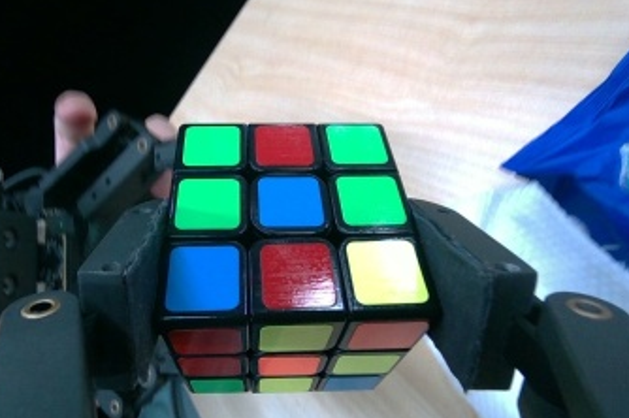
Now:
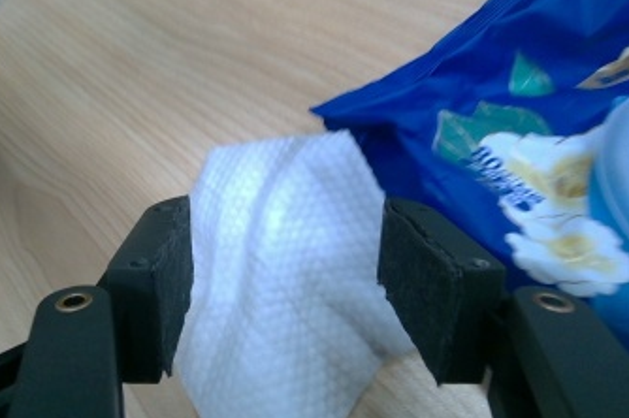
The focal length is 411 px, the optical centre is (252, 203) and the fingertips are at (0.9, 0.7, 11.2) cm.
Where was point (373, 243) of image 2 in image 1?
[586, 268]
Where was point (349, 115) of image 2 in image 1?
[536, 166]
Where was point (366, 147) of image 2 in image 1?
[556, 194]
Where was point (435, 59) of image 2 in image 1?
[613, 88]
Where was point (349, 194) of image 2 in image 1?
[550, 233]
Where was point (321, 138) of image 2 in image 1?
[515, 191]
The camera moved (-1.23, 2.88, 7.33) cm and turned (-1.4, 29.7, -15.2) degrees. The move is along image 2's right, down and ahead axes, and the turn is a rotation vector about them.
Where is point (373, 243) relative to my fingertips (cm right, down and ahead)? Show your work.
In image 1: (586, 268)
Lens distortion: small
With the camera's turn undone = (586, 268) rotated by (1.4, -29.7, 15.2) degrees = (301, 288)
Disparity in x = 301 - 373 = -72 px
Pixels from centre = 301 - 252 = 49 px
Depth = (focal length · move right - pixels from centre · move ahead) / disparity = (411 · (-1.23) - 49 · 7.33) / (-72) = (-505.53 - 359.17) / (-72) = -864.7 / (-72) = 12.0 cm
Right of the camera = (x - centre x) · depth / focal length = (373 - 252) · 12.0 / 411 = 3.5 cm
Down from the camera = (y - centre y) · depth / focal length = (243 - 203) · 12.0 / 411 = 1.2 cm
From the fingertips = (right, down, depth) - fingertips = (3.5, 1.2, 12.0) - (0.9, 0.7, 11.2) = (2.6, 0.5, 0.8) cm
Is that point where the fingertips would close? maybe
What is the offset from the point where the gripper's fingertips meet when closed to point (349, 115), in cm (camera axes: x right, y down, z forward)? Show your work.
In image 1: (536, 166)
Lens distortion: small
With the camera's turn undone = (536, 166) rotated by (1.4, -29.7, 15.2) degrees = (291, 200)
Disparity in y = 200 - 115 = 85 px
Pixels from centre = 200 - 203 = -3 px
Depth = (focal length · move down - pixels from centre · move ahead) / disparity = (411 · 2.88 - (-3) · 7.33) / 85 = (1183.68 - (-21.99)) / 85 = 1205.67 / 85 = 14.2 cm
Right of the camera = (x - centre x) · depth / focal length = (349 - 252) · 14.2 / 411 = 3.4 cm
Down from the camera = (y - centre y) · depth / focal length = (115 - 203) · 14.2 / 411 = -3.0 cm
From the fingertips = (right, down, depth) - fingertips = (3.4, -3.0, 14.2) - (0.9, 0.7, 11.2) = (2.5, -3.7, 3.0) cm
Is that point where the fingertips would close? no
